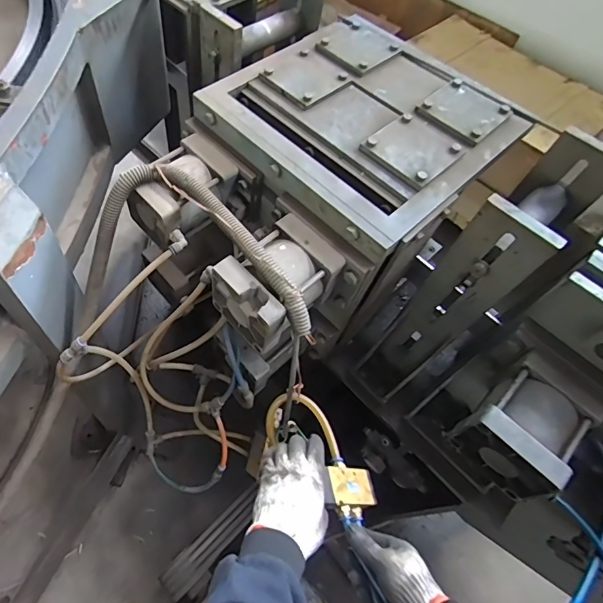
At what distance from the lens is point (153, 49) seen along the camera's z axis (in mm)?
978

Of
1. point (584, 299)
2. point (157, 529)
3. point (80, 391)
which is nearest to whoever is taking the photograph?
point (584, 299)

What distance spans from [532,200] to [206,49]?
2.303ft

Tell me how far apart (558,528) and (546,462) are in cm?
47.9

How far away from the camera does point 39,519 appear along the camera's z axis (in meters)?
1.397

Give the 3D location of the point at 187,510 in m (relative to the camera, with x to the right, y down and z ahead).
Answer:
(-0.380, 0.665, 1.444)

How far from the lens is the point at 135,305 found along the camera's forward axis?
5.613 feet

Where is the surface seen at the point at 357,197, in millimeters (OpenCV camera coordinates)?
(89, -177, 723)

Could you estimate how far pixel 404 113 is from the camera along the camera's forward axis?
0.794 m

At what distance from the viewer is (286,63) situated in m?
0.809

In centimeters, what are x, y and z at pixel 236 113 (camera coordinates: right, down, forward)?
(-12.1, -35.0, 75.9)

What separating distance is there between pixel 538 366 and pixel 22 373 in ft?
5.007

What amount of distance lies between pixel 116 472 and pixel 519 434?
1253 millimetres

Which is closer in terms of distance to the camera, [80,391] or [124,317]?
[80,391]

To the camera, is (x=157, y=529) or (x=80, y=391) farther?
(x=157, y=529)

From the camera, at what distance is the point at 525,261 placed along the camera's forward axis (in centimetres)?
69.0

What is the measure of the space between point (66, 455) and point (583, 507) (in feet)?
4.753

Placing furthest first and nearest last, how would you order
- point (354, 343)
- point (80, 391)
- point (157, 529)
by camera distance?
1. point (157, 529)
2. point (80, 391)
3. point (354, 343)

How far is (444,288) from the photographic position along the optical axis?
83.4 cm

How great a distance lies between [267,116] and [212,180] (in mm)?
162

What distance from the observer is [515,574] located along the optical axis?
1408 mm

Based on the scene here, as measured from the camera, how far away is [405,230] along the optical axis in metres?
0.687
